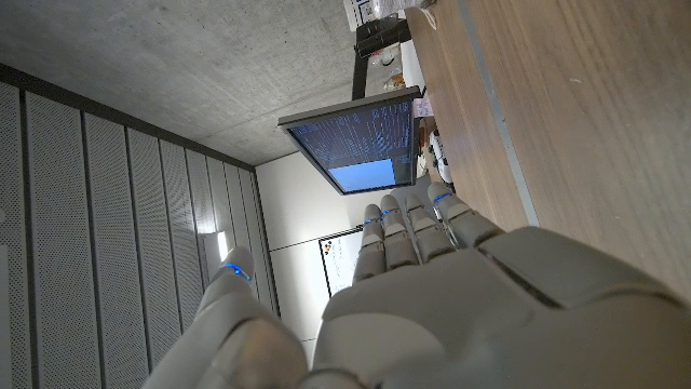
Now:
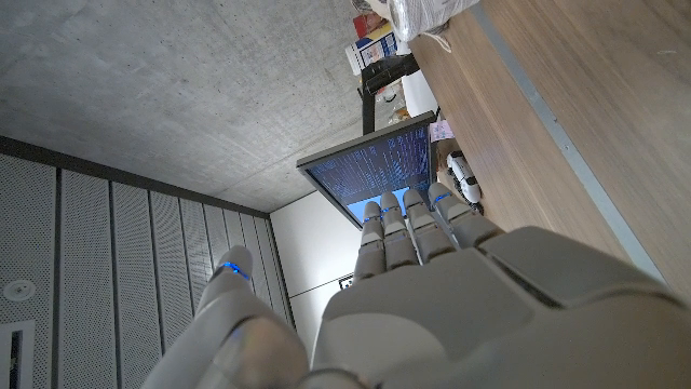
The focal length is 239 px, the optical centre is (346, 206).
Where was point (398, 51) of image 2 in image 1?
[399, 11]
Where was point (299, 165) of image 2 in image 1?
[281, 124]
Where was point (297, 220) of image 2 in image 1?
[282, 177]
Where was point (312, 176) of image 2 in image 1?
[294, 137]
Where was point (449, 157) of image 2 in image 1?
[432, 134]
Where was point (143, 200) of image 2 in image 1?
[119, 138]
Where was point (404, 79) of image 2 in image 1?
[402, 44]
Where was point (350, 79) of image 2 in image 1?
[347, 34]
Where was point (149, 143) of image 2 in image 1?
[125, 75]
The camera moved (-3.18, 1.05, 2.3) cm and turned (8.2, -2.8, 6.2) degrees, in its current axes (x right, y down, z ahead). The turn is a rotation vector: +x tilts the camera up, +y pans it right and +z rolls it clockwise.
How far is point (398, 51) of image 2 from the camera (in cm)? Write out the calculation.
In image 1: (399, 11)
Lens distortion: small, but non-square pixels can throw off triangulation
Depth: about 97.2 cm
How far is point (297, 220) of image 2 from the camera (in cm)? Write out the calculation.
In image 1: (282, 177)
Lens distortion: small
Without the rotation = (282, 177) rotated by (-8.2, 2.8, -6.2) degrees = (294, 218)
Parallax in x = 294 - 297 = -3 px, too small to triangulate
Depth: about 252.5 cm
